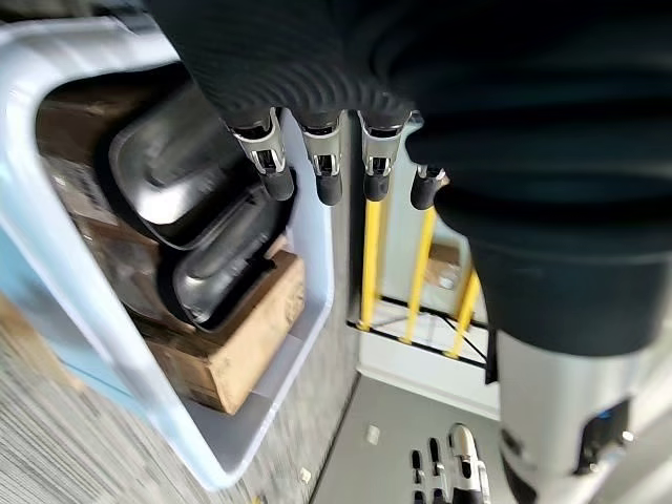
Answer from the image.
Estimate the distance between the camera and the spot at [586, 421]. around 0.107 m
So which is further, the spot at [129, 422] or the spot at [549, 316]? the spot at [129, 422]
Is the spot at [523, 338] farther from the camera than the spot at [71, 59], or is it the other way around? the spot at [71, 59]
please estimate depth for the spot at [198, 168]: around 0.302 m
